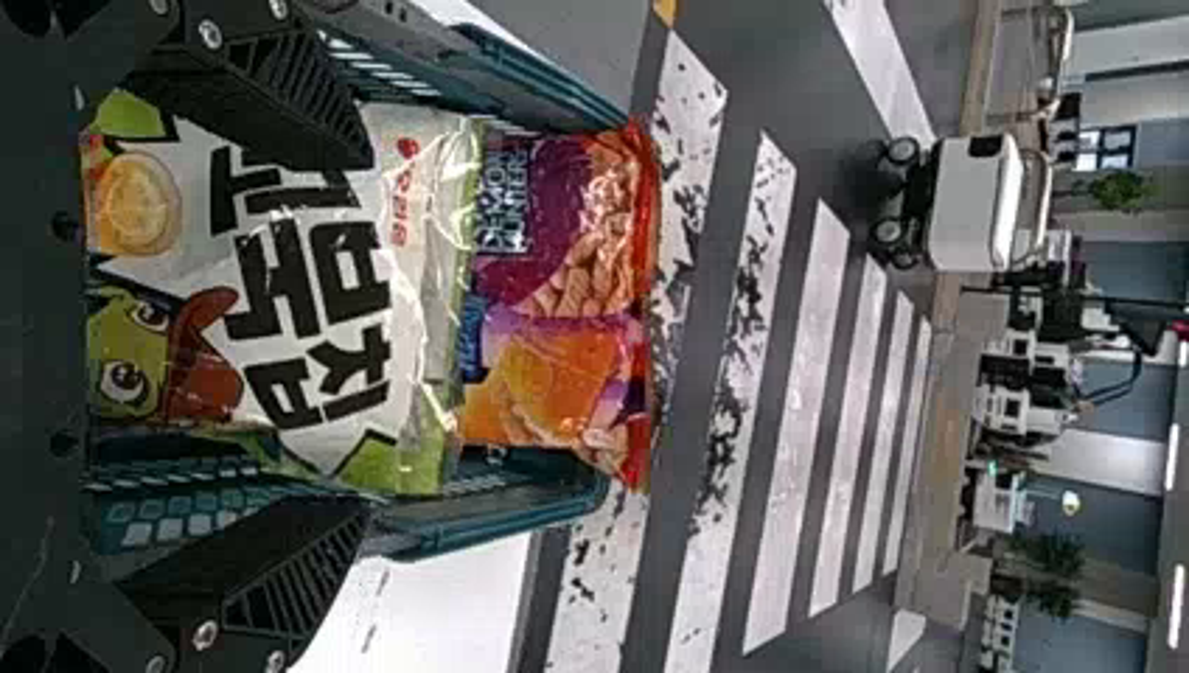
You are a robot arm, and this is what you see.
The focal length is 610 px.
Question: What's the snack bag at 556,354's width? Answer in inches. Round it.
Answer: 3 inches.

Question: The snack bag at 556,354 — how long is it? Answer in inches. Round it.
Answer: 6 inches.

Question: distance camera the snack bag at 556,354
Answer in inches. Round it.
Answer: 11 inches.

